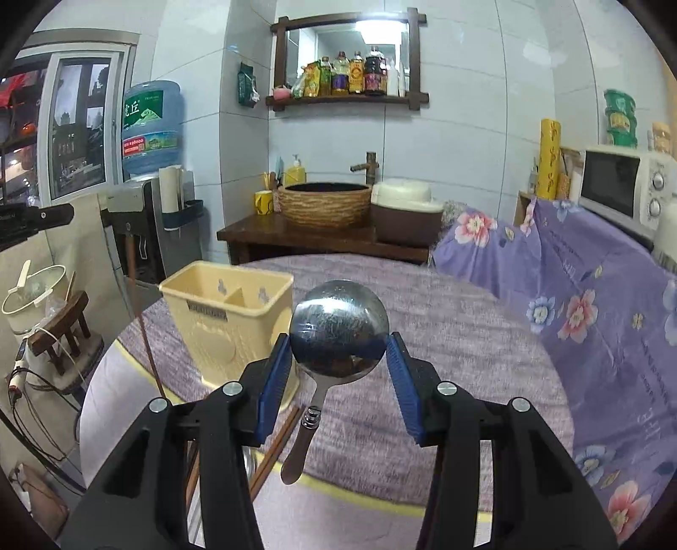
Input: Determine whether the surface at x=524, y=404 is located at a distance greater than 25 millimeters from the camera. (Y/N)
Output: Y
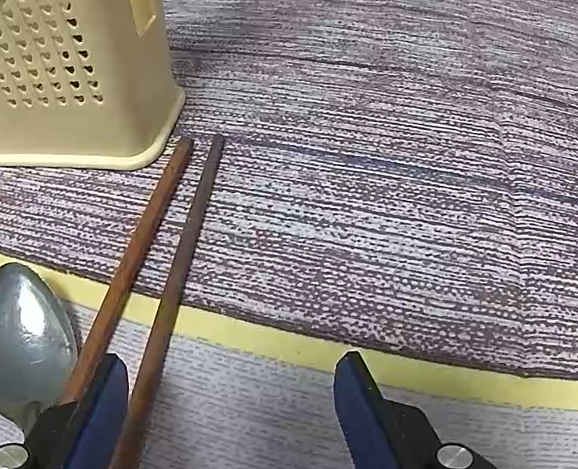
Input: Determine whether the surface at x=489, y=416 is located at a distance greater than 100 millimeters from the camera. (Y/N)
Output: Y
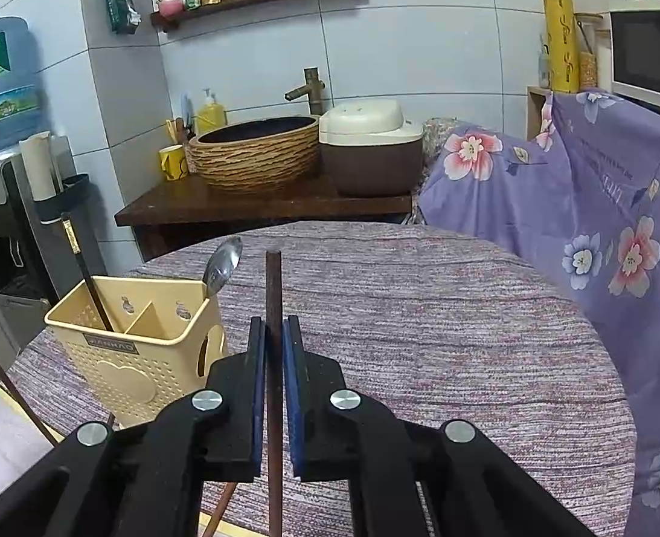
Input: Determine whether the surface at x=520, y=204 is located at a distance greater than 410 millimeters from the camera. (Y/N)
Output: Y
